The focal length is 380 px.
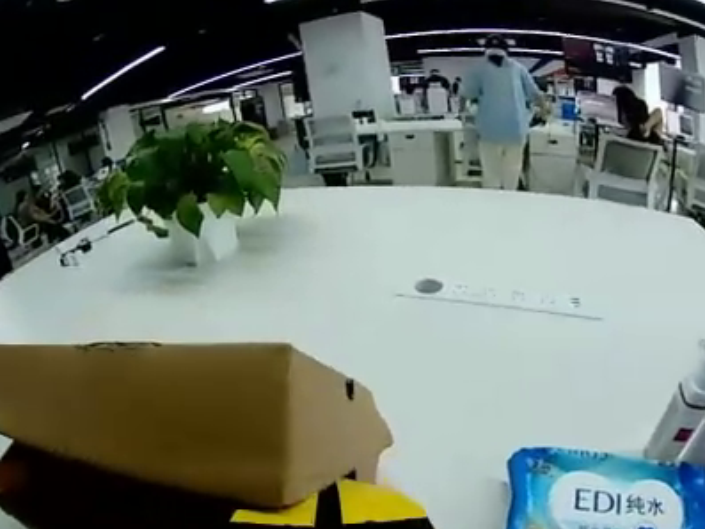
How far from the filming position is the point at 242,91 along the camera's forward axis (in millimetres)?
5734

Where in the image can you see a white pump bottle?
(686,405)

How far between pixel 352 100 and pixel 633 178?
4206 mm

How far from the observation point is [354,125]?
324.0cm

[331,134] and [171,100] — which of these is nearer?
[331,134]

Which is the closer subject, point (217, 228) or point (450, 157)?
point (217, 228)

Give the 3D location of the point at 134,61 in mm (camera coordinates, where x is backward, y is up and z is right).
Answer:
(-4353, 3225, -3157)

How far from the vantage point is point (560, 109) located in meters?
4.138

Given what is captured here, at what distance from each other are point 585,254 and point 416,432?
1.564 feet

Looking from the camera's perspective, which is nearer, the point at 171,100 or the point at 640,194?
the point at 640,194

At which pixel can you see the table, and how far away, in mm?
(505, 325), 421 mm

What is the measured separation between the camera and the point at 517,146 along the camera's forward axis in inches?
96.00

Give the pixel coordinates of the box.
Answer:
(150, 405)

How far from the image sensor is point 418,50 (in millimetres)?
5579

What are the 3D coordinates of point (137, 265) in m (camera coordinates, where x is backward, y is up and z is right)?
(-0.798, 0.012, -0.514)

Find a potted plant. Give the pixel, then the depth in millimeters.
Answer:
[194, 174], 615 millimeters

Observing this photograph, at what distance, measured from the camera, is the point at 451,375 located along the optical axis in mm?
356

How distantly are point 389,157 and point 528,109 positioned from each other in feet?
4.334

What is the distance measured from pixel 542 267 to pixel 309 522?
0.566 m

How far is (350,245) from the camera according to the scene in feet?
2.302

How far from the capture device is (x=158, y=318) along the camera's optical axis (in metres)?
0.541
